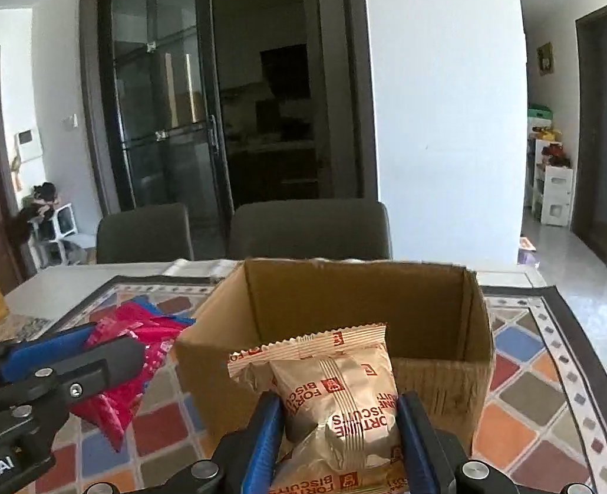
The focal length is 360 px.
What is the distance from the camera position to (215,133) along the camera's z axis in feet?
5.386

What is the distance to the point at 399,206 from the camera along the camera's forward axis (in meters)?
1.428

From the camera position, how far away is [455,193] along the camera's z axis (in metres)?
1.344

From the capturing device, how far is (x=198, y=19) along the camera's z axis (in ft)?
4.804

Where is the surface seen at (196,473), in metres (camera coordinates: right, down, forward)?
(-0.026, 0.050, 0.068)

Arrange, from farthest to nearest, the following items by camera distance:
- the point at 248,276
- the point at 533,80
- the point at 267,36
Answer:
the point at 533,80
the point at 267,36
the point at 248,276

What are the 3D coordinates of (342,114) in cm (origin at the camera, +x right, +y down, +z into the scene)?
(15.8, -57.7, 150.4)

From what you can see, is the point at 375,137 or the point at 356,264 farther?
the point at 375,137

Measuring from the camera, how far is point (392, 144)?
134.8cm

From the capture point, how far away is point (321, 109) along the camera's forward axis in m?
1.622

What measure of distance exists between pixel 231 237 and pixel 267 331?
18.77 inches

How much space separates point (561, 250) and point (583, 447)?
9.314 feet

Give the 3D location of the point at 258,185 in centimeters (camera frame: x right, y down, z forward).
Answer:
(-35.2, -48.4, 279.3)

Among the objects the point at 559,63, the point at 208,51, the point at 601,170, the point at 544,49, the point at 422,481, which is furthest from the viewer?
the point at 544,49

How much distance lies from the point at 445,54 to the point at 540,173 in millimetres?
2567

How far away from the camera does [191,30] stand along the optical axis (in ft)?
4.956

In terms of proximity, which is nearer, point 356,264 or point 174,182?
point 356,264

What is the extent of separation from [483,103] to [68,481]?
5.024ft

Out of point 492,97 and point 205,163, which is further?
point 205,163

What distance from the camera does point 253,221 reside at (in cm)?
83.6

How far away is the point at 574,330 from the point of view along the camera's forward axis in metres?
0.414

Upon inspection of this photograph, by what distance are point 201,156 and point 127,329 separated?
5.691 feet

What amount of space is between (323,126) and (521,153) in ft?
2.892
